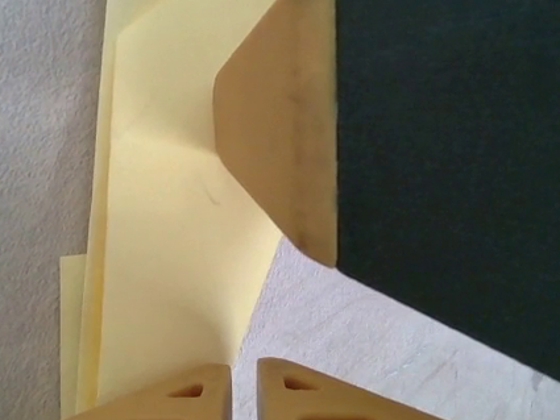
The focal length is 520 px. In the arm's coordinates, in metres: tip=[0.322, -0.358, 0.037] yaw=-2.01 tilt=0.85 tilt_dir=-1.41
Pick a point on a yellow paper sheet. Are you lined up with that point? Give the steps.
Yellow paper sheet: pixel (190, 242)
Where the gripper would land, going straight down: (189, 360)
Offset right in the image: about -0.001 m
Offset up in the image: about 0.024 m
Image right, in the arm's axes = (cos(yaw), sin(yaw)) = (cos(-2.01), sin(-2.01)) = (-0.425, -0.905)
Image up, in the arm's axes = (-sin(yaw), cos(yaw)) = (0.905, -0.425)
Move = offset right * image right + offset up * image up = -0.001 * (-0.425, -0.905) + 0.024 * (0.905, -0.425) = (0.022, -0.009) m
New position = tip + move = (0.322, -0.358) + (0.022, -0.009) = (0.344, -0.367) m
Length of the move = sqrt(0.022^2 + (-0.009)^2) = 0.024 m
Lined up (within 0.02 m)? 0.024 >= 0.02, so no
